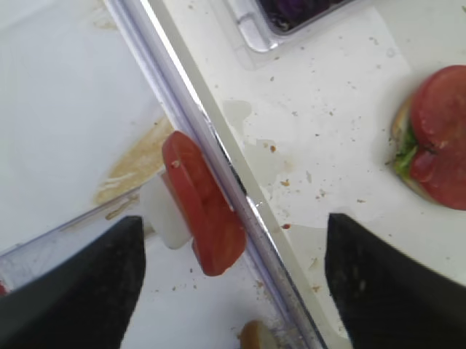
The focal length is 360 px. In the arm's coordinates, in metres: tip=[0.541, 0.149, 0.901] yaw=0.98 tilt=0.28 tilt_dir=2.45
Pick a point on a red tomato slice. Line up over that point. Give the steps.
Red tomato slice: pixel (217, 230)
Going straight down, the gripper lands at: (228, 185)
Offset right in the image ≈ -0.007 m
Offset up in the image ≈ -0.022 m
Image right, in the arm's axes = (cos(yaw), sin(yaw)) = (cos(0.98), sin(0.98)) = (0.557, 0.830)
Image up, in the arm's axes = (-sin(yaw), cos(yaw)) = (-0.830, 0.557)
Move = offset right × image right + offset up × image up = -0.007 × (0.557, 0.830) + (-0.022) × (-0.830, 0.557) = (0.014, -0.018) m
New position = tip + move = (0.541, 0.149) + (0.014, -0.018) = (0.555, 0.131) m
Length of the move = √(0.014² + (-0.018)²) = 0.023 m
Lined up before the move (within 0.02 m)? 0.023 ≥ 0.02, so no
